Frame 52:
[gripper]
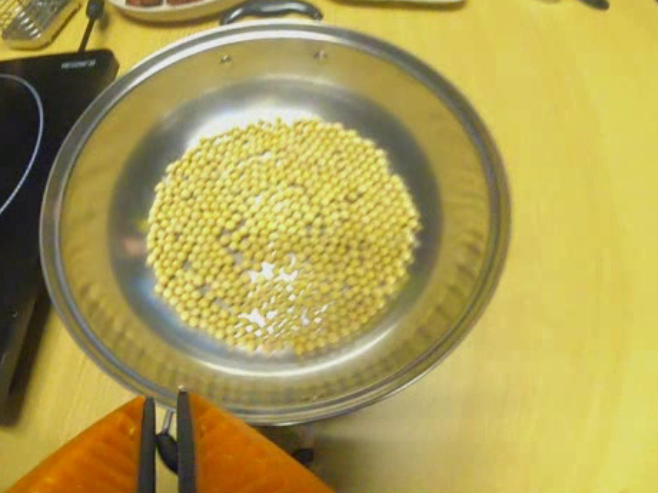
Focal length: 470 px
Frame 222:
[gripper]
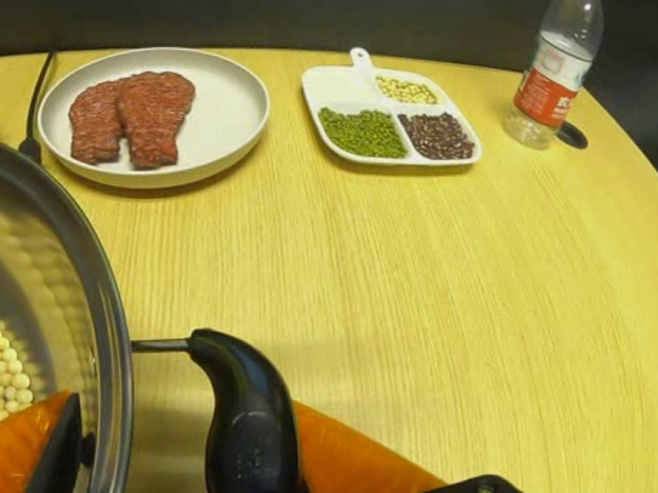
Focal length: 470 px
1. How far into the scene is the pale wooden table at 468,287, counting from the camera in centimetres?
33.1
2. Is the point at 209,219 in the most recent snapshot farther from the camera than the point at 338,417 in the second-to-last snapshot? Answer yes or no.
Yes
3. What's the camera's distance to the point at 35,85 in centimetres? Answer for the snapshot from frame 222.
38.1
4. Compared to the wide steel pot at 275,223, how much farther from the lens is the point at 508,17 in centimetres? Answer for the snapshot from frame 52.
11.2
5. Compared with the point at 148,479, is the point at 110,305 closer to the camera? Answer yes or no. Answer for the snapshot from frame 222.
Yes
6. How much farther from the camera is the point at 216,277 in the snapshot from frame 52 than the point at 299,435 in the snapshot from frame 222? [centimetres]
17.1
